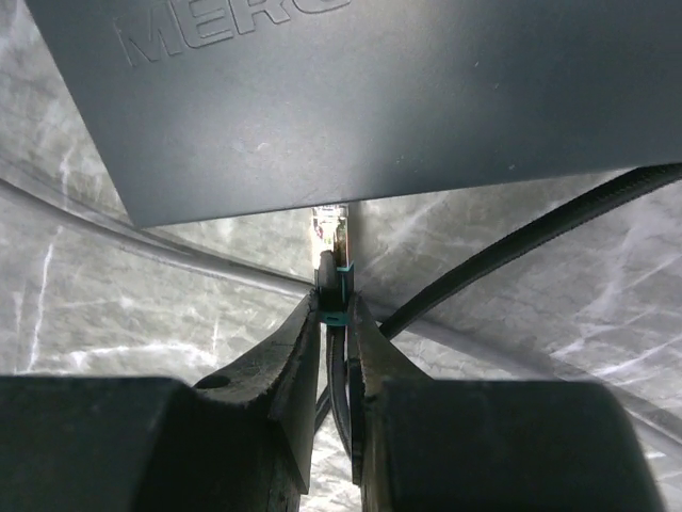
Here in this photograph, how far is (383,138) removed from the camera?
0.325 feet

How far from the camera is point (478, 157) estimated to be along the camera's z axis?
3.77 inches

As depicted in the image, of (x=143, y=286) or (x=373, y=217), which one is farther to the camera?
(x=143, y=286)

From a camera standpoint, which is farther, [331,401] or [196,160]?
[331,401]

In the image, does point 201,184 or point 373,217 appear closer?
point 201,184

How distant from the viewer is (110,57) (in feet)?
0.349

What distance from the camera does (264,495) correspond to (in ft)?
0.227

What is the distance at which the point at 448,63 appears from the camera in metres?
0.088

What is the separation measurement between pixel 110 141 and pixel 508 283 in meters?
0.129

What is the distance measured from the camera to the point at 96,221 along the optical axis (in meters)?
0.174

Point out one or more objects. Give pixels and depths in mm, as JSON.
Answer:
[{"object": "plug", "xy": [333, 280], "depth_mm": 137}]

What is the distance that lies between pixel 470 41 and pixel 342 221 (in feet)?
0.208

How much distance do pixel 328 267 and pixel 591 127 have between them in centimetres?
8.1

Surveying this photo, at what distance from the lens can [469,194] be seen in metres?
0.126

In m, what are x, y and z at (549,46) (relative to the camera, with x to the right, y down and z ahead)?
(0.040, -0.041, 0.083)

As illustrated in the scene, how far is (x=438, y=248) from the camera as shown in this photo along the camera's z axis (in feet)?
0.452

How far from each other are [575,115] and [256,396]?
8.3cm

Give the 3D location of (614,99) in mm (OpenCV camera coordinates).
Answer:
(54, -31, 84)
